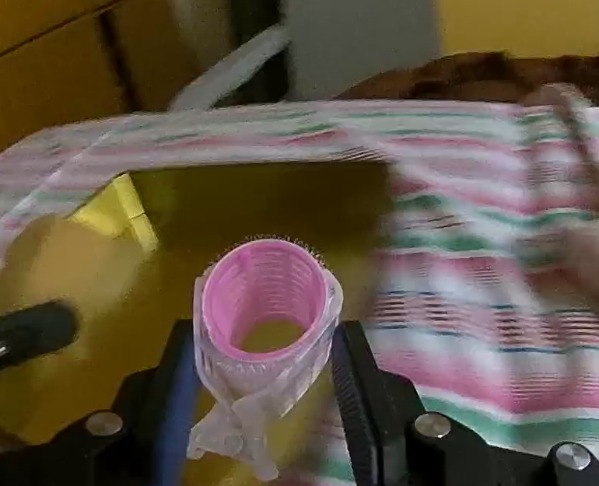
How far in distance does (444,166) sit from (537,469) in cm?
36.4

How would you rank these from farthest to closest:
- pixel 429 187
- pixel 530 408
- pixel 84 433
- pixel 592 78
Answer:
pixel 592 78 > pixel 429 187 > pixel 530 408 > pixel 84 433

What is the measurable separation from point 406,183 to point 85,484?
1.189 ft

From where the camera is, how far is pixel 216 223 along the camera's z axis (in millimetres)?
421

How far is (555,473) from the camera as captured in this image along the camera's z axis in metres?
0.068

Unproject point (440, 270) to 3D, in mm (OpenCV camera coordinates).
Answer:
(94, 19, 311)

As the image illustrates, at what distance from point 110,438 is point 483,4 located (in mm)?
1035

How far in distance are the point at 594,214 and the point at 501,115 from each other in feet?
0.658

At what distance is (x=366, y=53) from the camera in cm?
101.3

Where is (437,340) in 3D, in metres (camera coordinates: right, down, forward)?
(0.080, 0.057, 0.267)

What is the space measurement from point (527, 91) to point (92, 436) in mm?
765

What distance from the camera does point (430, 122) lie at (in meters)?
0.486

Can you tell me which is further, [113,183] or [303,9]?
[303,9]

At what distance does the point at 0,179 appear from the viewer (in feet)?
2.127

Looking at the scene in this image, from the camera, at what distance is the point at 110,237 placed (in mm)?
427

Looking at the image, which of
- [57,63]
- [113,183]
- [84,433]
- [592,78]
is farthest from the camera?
[57,63]

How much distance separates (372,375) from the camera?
10.0 centimetres

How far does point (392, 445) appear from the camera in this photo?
0.080m

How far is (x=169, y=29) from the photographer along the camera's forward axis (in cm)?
139.9

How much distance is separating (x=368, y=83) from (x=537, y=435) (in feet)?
2.371

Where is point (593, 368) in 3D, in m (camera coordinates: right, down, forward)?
(0.161, 0.071, 0.221)

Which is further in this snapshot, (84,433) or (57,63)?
(57,63)
